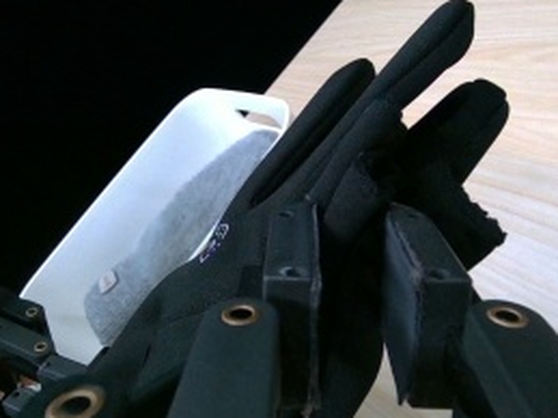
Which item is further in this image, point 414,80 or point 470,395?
point 414,80

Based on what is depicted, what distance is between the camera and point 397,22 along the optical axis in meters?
0.505

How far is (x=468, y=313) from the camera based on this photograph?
0.223ft

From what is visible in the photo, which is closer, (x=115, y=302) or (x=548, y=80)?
(x=548, y=80)

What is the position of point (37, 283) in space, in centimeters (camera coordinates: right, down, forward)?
(-22.2, 6.9, 44.1)

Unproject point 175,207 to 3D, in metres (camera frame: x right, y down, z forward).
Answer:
(-0.089, -0.001, 0.413)

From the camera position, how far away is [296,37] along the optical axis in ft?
4.139

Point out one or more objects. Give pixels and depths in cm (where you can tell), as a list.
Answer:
- bin (169, 192)
- gloves (382, 151): 9.8 cm

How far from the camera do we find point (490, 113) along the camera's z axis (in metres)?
0.107

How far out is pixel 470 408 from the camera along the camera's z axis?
63mm

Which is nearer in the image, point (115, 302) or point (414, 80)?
point (414, 80)

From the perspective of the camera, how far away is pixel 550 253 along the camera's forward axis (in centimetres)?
25.9

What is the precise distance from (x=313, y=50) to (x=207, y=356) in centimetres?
57.8

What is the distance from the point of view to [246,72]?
3.960 ft

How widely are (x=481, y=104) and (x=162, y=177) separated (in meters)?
0.411

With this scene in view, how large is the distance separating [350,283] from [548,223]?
22.8 cm

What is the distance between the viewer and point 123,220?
18.60 inches

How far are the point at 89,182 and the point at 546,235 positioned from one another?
1.004 m
